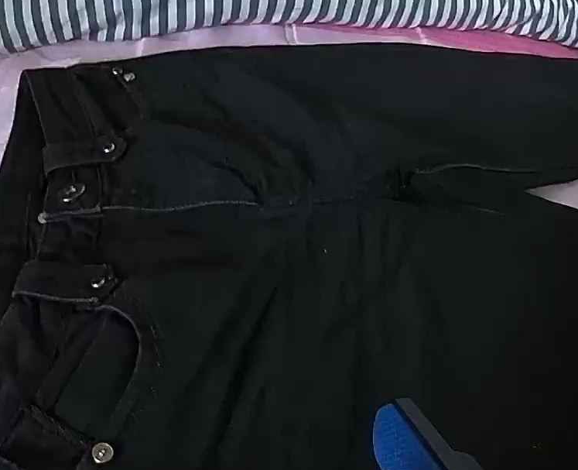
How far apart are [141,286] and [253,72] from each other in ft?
0.756

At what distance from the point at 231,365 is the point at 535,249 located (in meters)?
0.225

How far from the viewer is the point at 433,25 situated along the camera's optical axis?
49.8cm

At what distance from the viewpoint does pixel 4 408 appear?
0.658ft

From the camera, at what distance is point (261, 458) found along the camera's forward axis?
210 mm

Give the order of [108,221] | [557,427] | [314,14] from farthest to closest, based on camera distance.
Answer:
[314,14], [108,221], [557,427]

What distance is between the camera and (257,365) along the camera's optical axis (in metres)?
0.240

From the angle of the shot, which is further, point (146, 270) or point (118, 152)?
point (118, 152)

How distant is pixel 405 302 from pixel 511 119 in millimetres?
247

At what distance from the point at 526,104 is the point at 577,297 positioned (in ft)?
0.744

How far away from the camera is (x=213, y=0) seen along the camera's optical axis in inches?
16.67

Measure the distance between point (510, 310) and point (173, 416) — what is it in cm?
20.9

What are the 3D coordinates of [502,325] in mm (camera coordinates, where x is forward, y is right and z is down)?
(269, 134, 52)

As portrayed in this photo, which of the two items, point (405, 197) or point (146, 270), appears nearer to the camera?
point (146, 270)

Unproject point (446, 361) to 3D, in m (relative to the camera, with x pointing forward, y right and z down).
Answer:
(0.252, 0.091, 0.068)

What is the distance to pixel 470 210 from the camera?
0.323 m

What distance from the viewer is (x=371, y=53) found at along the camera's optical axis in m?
0.448

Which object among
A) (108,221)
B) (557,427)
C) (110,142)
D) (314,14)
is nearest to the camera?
(557,427)

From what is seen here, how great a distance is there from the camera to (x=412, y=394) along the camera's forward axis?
238mm

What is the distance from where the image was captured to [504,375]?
0.249 m

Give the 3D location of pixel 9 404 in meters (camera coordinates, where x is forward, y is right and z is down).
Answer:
(0.203, -0.140, 0.088)

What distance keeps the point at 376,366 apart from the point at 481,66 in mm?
369

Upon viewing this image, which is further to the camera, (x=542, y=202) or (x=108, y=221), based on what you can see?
(x=542, y=202)
